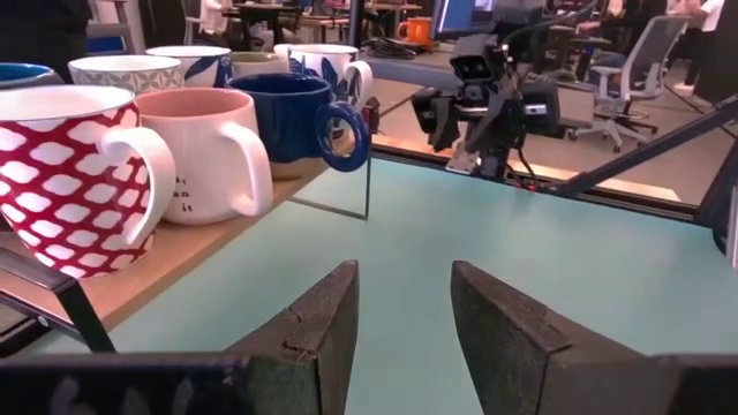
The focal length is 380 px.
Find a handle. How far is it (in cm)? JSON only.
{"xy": [249, 206], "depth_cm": 28.1}
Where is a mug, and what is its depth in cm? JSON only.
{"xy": [85, 163], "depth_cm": 19.8}
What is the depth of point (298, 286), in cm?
45.9
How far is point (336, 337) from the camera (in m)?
0.072
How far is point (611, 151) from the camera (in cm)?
319.2
